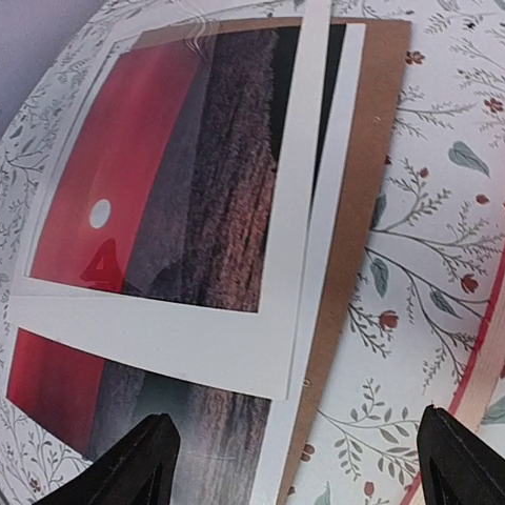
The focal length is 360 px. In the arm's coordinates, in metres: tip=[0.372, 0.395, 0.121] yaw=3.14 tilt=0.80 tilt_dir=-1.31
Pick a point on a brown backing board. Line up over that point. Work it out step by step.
Brown backing board: at (387, 37)
Where the gripper would land: (344, 398)
Error right in the picture ≈ 0.061 m
Error up in the picture ≈ 0.265 m
Picture right, in the arm's axes = (cos(yaw), sin(yaw)) = (cos(3.14), sin(3.14)) = (-1.000, 0.002)
Picture up, in the arm's axes = (-sin(yaw), cos(yaw)) = (-0.002, -1.000)
Move = error right × picture right + error up × picture up = 0.061 × (-1.000, 0.002) + 0.265 × (-0.002, -1.000) = (-0.062, -0.265) m
Target = tip + move = (0.372, 0.395) + (-0.062, -0.265) = (0.310, 0.130) m
Distance to move = √((-0.062)² + (-0.265)²) = 0.272 m
Lined up before moving (within 0.02 m)? 0.272 ≥ 0.02, so no
